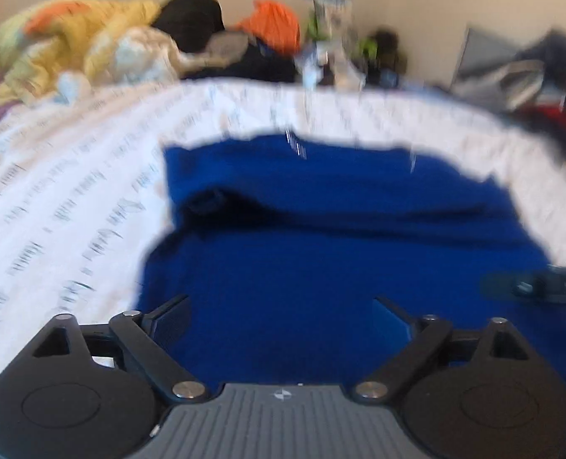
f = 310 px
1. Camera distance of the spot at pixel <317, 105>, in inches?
23.0
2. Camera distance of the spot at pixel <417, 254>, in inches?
10.5
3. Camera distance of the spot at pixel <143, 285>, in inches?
8.0
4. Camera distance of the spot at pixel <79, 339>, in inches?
2.9
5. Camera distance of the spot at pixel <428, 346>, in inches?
3.0
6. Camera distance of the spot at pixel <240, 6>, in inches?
71.7
